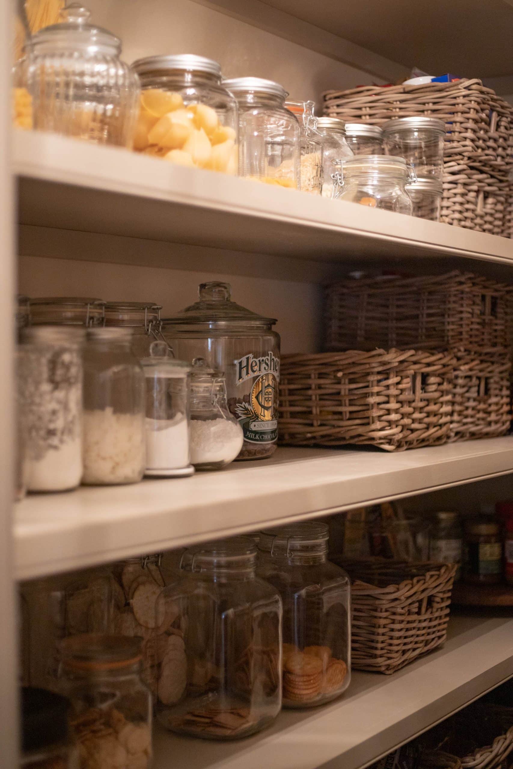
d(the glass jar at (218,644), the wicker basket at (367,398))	0.4 meters
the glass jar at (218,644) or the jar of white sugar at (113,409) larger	the glass jar
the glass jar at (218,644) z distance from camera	1.5 meters
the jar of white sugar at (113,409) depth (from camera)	1.4 meters
